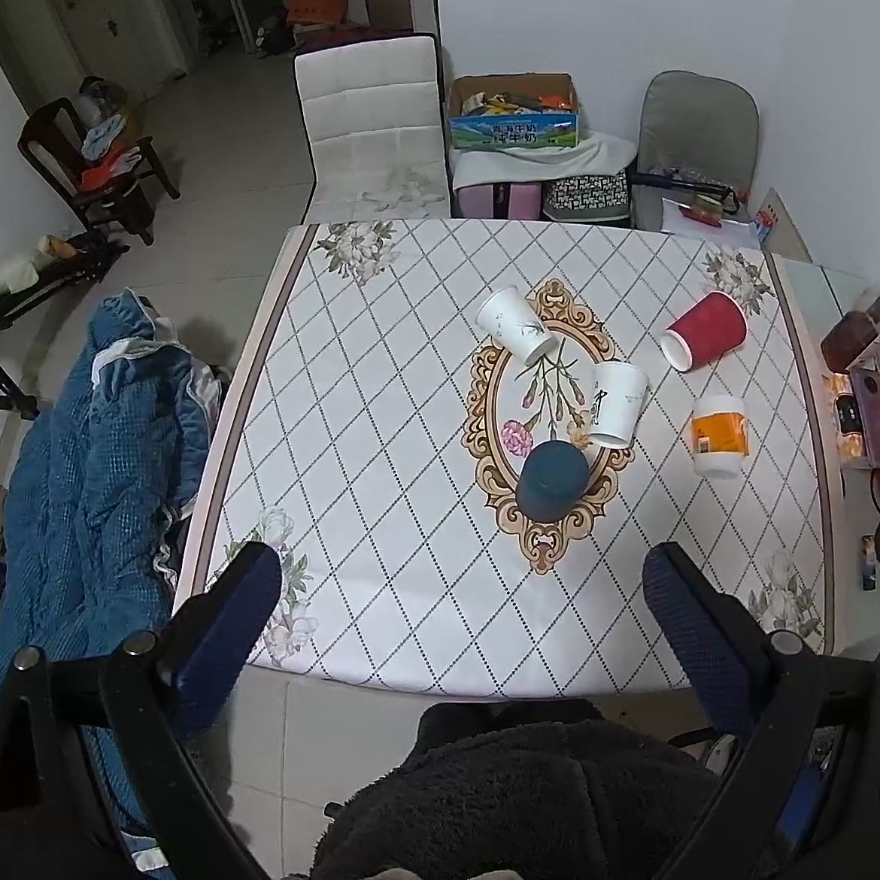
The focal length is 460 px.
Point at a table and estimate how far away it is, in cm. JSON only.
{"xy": [382, 617], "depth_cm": 46.8}
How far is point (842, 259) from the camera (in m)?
0.729
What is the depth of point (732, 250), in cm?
67.5
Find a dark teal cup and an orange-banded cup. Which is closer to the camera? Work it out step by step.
Dark teal cup: at (553, 480), depth ≈ 42.6 cm
Orange-banded cup: at (718, 435), depth ≈ 47.3 cm
Comparison: 42.6 < 47.3
Closer to the camera: dark teal cup
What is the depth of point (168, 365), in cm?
93.8
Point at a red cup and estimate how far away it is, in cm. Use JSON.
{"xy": [705, 332], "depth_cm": 52.9}
